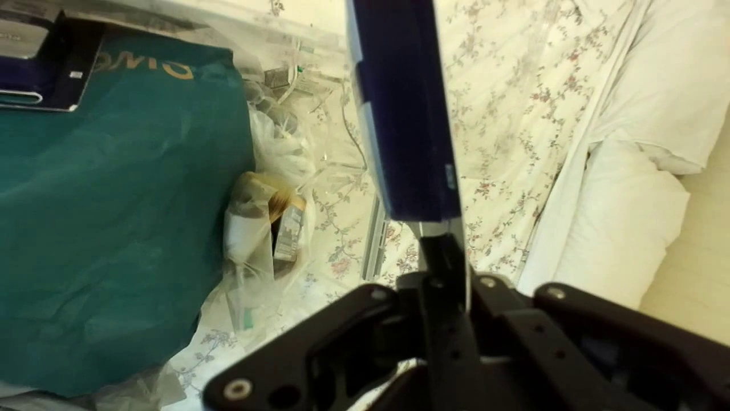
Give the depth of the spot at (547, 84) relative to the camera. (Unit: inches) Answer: I'd say 36.8 inches.
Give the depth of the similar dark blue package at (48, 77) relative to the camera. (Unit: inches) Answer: I'd say 11.7 inches.
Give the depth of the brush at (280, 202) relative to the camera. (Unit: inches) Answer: I'd say 15.6 inches.
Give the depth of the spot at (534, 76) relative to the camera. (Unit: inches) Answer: I'd say 35.5 inches.
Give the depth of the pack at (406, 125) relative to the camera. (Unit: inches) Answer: I'd say 4.5 inches.
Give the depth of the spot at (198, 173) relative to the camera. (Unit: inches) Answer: I'd say 13.1 inches.
